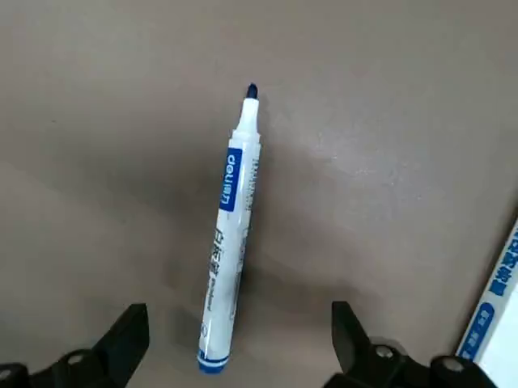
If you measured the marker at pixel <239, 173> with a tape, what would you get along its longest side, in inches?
roughly 5 in

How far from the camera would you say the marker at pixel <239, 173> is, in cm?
roughly 14 cm

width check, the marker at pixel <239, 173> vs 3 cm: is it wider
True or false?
false

